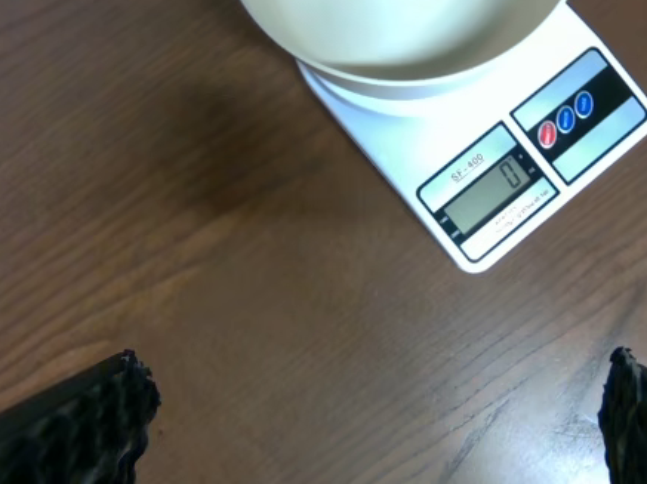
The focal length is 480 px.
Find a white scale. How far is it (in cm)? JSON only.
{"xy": [487, 151], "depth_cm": 28.6}
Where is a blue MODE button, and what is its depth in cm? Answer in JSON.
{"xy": [582, 99], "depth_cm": 28.9}
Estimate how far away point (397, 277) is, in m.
0.30
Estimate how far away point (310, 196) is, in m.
0.31
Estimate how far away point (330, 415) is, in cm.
28.8
